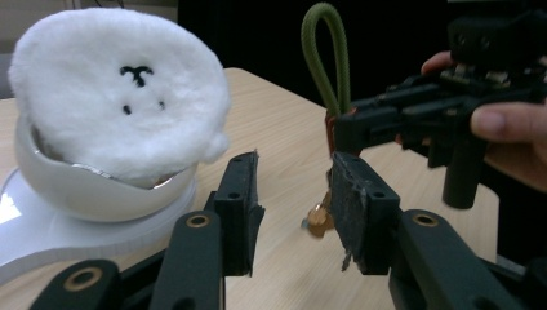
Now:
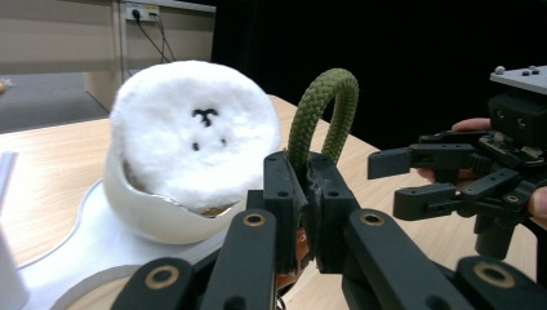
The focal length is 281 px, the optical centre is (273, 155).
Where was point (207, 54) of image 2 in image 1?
hidden
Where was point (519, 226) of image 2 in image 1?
[482, 189]
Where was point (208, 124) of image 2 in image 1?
[141, 84]
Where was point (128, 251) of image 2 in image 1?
[54, 232]
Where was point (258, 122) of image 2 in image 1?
[203, 82]
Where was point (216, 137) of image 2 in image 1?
[152, 99]
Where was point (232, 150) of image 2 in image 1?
[173, 114]
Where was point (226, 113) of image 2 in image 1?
[163, 71]
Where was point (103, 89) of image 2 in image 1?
hidden
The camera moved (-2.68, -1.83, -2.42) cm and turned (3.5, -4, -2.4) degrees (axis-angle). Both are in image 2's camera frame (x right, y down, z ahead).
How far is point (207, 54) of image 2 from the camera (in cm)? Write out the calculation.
Match in image 1: hidden, so can't triangulate
Depth ≈ 185.0 cm
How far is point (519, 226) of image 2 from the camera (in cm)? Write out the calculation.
Match in image 1: (482, 189)
Lens distortion: small
Without the rotation = (482, 189) rotated by (-3.5, 4, 2.4) degrees = (515, 219)
Disparity in y = 219 - 226 = -7 px, too small to triangulate
Depth ≈ 45.1 cm
